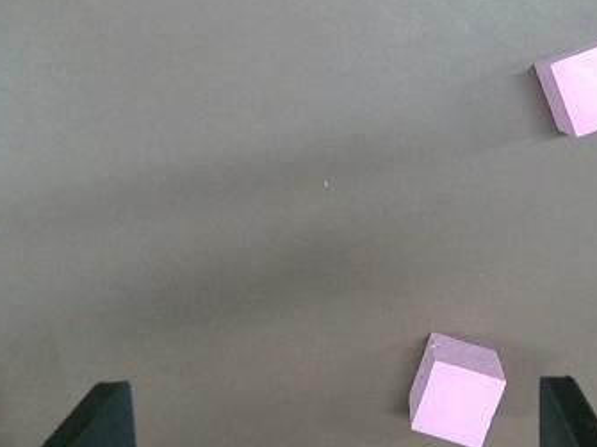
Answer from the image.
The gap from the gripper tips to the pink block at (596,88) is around 39.9 cm.
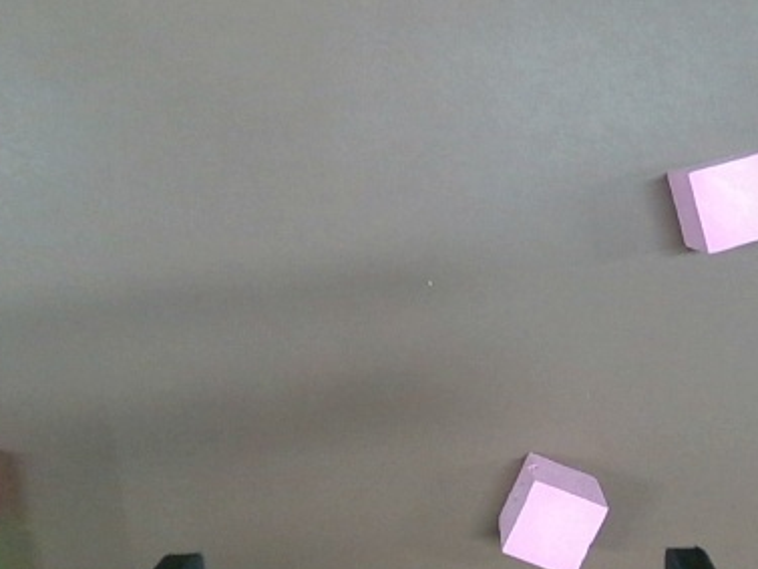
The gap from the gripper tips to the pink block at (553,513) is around 42.5 cm.
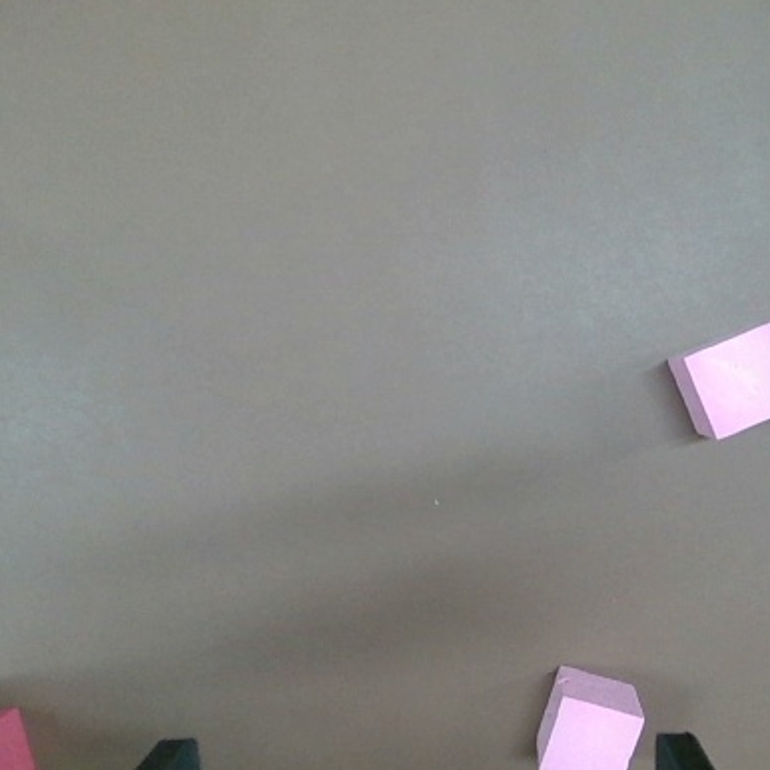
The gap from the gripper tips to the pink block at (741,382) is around 39.9 cm.
